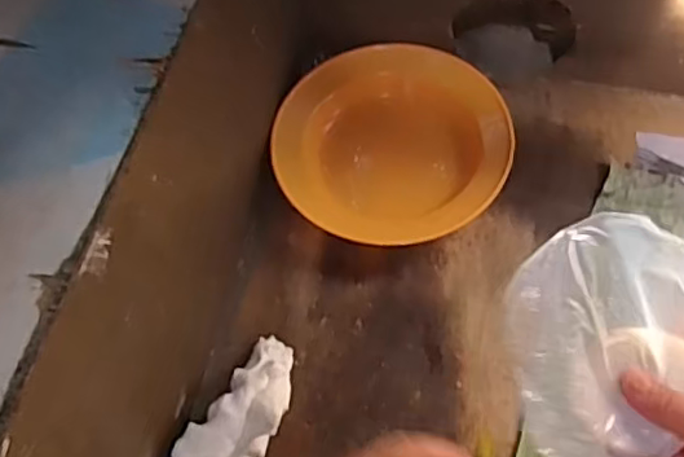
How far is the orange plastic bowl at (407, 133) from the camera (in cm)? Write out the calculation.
Edge pixels: (268, 145), (515, 145)
Real size ≈ 23.2 cm
Size in pixels = 515 − 268 = 247 px
Focal length ≈ 720 px
Depth = focal length × real size / size in pixels = 720 × 23.2 / 247 = 67.6 cm
